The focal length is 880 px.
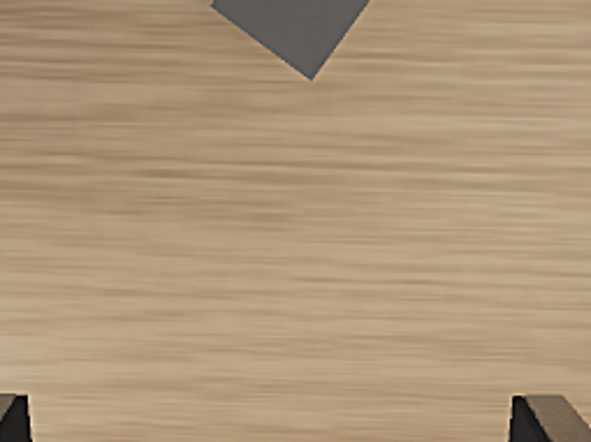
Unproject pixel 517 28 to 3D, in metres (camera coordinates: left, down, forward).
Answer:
(-0.060, -0.052, 0.247)

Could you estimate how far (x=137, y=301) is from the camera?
271 mm

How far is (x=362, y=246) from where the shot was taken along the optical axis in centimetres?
26.6

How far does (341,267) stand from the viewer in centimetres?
26.8

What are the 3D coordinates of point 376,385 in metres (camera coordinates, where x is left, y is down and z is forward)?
(-0.026, 0.053, 0.280)

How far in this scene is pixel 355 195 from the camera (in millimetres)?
261

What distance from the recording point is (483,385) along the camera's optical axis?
0.917 ft

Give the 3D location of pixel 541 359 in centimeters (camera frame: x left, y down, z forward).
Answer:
(-7.7, 4.4, 27.7)

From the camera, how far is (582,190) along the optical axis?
0.261 m

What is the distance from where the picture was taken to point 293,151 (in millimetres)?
257

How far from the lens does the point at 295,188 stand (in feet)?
0.855

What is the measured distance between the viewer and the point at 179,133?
10.06 inches
